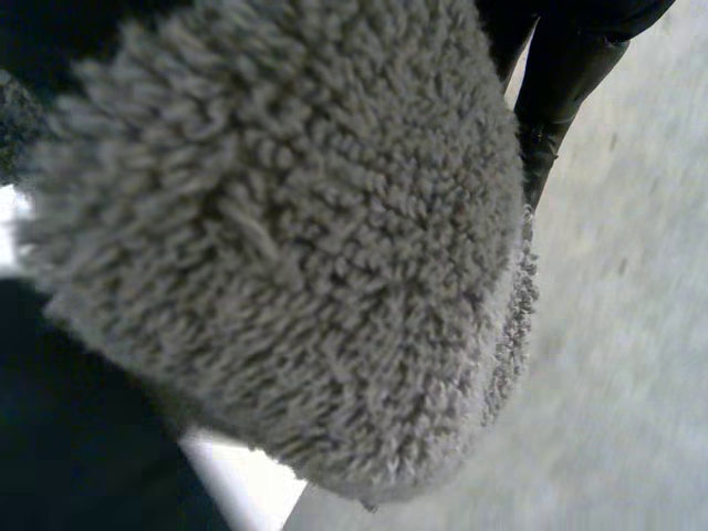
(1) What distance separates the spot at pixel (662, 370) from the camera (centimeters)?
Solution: 44.0 cm
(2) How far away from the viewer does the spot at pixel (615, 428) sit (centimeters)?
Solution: 44.2 cm
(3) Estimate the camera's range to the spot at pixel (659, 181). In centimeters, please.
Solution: 45.3 cm
